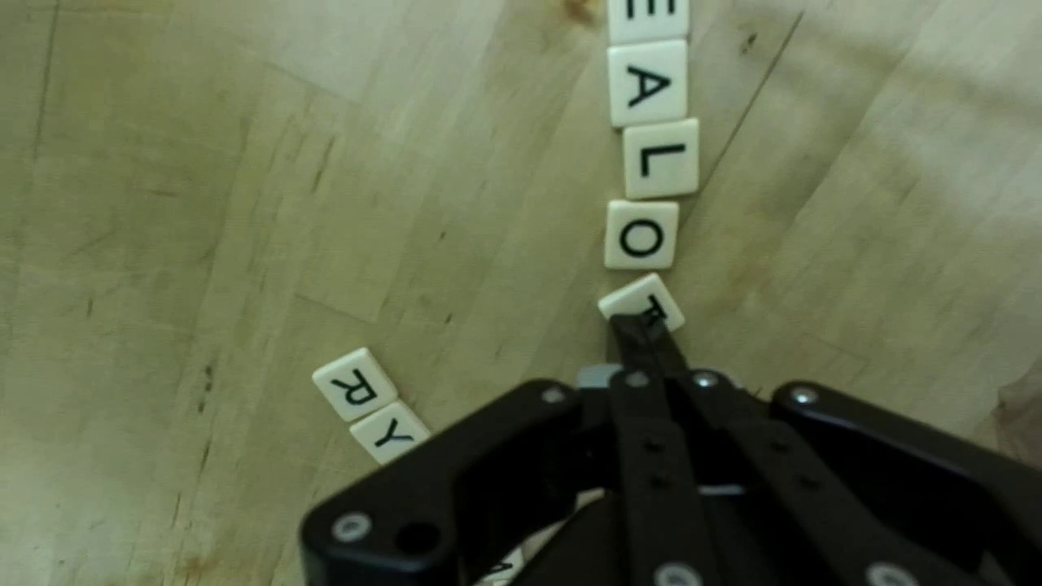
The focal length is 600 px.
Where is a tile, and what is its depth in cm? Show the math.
Location: (660, 145)
Opposite edges: (624, 162), (699, 155)
Apparent size = sqrt((699 - 624)^2 + (162 - 155)^2) = 75 px
True size: about 1.9 cm
Distance = focal length * true size / apparent size = 600 * 1.9 / 75 = 15.2 cm
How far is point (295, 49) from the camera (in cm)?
14.3
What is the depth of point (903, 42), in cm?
14.5
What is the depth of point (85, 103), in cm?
14.7
